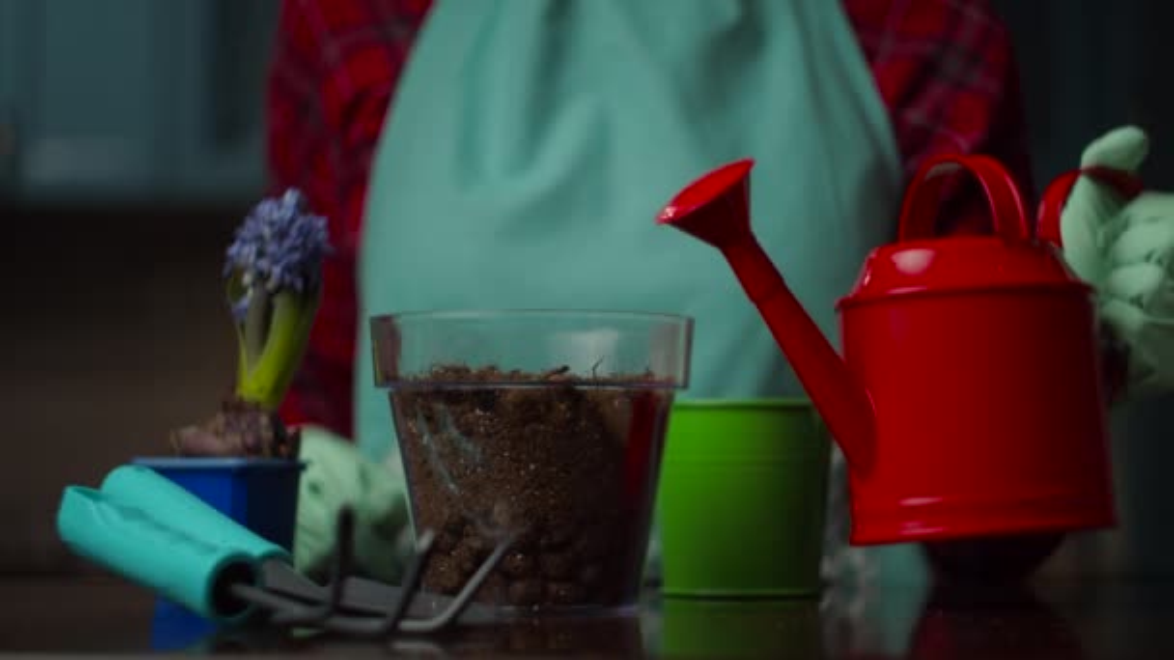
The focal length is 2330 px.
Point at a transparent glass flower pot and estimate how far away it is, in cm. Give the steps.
Position in the image: (533, 442)
Opposite edges: (487, 311), (591, 608)
Size in pixels = sqrt((591 - 487)^2 + (608 - 311)^2) = 315 px
True size ≈ 15.2 cm
Distance from the camera = focal length * true size / size in pixels = 2330 * 15.2 / 315 = 112.4 cm
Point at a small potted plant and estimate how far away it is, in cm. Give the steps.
Position in the image: (263, 371)
Opposite edges: (232, 518), (290, 190)
Size in pixels = sqrt((290 - 232)^2 + (518 - 190)^2) = 333 px
True size ≈ 17.6 cm
Distance from the camera = focal length * true size / size in pixels = 2330 * 17.6 / 333 = 123.1 cm
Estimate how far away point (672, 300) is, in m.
1.681
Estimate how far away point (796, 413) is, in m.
1.251
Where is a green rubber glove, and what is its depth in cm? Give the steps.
Position in the image: (363, 496)
Opposite edges: (307, 425), (389, 581)
Size in pixels = sqrt((389 - 307)^2 + (581 - 425)^2) = 176 px
True size ≈ 10.1 cm
Distance from the camera = focal length * true size / size in pixels = 2330 * 10.1 / 176 = 133.7 cm
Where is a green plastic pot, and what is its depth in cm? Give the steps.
Position in the image: (744, 498)
Opposite edges: (732, 597), (754, 400)
Size in pixels = sqrt((754 - 732)^2 + (597 - 400)^2) = 198 px
True size ≈ 10.6 cm
Distance from the camera = focal length * true size / size in pixels = 2330 * 10.6 / 198 = 124.7 cm
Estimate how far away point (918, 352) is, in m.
1.101
